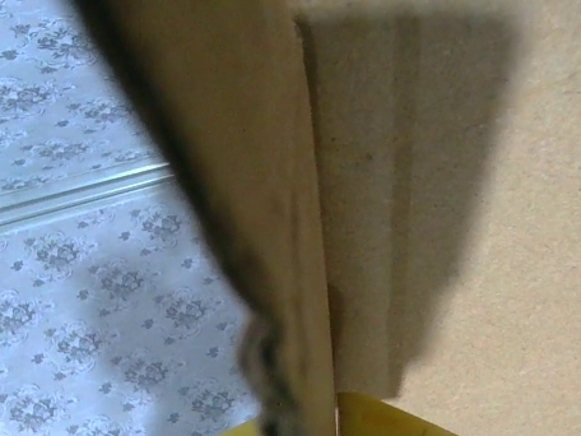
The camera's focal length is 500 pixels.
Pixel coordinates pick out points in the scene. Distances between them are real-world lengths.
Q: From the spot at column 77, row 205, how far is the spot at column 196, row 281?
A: Somewhere around 18 cm.
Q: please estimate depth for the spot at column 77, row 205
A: Roughly 64 cm from the viewpoint.
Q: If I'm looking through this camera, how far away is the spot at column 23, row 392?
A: Looks like 59 cm.
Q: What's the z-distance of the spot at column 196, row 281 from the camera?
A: Its depth is about 64 cm.
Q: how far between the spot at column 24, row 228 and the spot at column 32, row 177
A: That's roughly 8 cm.
